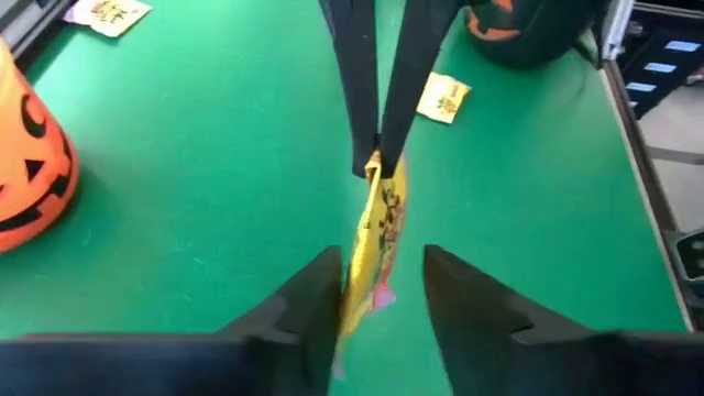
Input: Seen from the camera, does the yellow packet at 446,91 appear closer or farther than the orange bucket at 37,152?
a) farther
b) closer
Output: a) farther
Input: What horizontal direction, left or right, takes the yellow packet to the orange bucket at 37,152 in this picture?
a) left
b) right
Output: a) left
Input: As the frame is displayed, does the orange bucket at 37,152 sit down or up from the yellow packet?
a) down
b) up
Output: a) down
